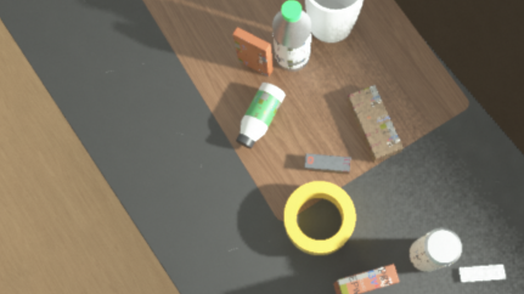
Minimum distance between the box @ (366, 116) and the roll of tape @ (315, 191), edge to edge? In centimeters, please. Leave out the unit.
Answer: 7.9
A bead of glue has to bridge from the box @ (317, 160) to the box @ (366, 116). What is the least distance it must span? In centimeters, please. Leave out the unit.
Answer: 3.6
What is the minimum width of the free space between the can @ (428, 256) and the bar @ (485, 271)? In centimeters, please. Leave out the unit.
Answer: 2.8
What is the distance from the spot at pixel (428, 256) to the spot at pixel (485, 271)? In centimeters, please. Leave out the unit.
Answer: 16.6
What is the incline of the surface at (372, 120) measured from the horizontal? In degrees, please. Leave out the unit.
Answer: 0
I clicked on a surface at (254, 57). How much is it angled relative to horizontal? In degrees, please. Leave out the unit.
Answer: 90
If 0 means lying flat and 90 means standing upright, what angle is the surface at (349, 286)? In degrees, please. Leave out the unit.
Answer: 0
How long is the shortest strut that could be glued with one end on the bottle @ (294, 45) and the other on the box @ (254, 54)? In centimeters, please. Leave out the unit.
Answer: 1.3
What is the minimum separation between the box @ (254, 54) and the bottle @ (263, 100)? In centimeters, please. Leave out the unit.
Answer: 2.4
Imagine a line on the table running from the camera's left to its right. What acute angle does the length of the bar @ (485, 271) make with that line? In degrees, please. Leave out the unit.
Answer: 4
